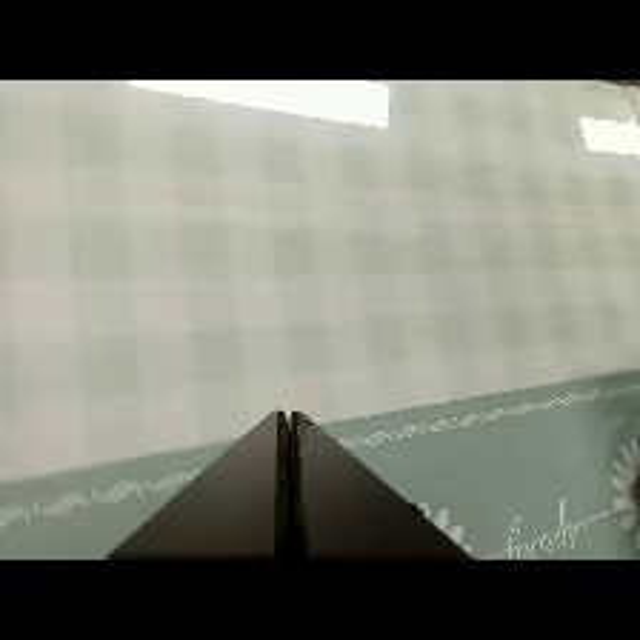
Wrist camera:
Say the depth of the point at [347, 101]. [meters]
approx. 0.609 meters
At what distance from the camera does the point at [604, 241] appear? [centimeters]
approx. 76.1 centimeters
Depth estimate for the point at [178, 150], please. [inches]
approx. 19.9 inches
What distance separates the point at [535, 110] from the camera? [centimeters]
approx. 75.8 centimeters
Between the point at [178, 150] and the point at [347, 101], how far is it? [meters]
approx. 0.182 meters
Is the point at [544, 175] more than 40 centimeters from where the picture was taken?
yes
